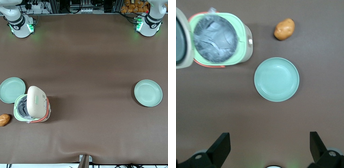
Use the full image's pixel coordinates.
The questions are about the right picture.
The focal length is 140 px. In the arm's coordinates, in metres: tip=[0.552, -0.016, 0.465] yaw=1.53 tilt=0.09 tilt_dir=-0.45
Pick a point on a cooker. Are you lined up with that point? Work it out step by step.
Cooker: pixel (219, 39)
Going straight down, the gripper lands at: (281, 74)
Gap right in the picture ≈ -0.183 m
Gap up in the picture ≈ 0.138 m
Picture right, in the arm's axes = (cos(yaw), sin(yaw)) = (cos(1.53), sin(1.53)) = (0.041, 0.999)
Picture up, in the arm's axes = (-sin(yaw), cos(yaw)) = (-0.999, 0.041)
Move = gap right * picture right + gap up * picture up = -0.183 * (0.041, 0.999) + 0.138 * (-0.999, 0.041) = (-0.145, -0.177) m
New position = tip + move = (0.552, -0.016) + (-0.145, -0.177) = (0.407, -0.193) m
Distance to move = sqrt((-0.145)^2 + (-0.177)^2) = 0.229 m
Lined up (within 0.02 m)? 0.229 >= 0.02, so no
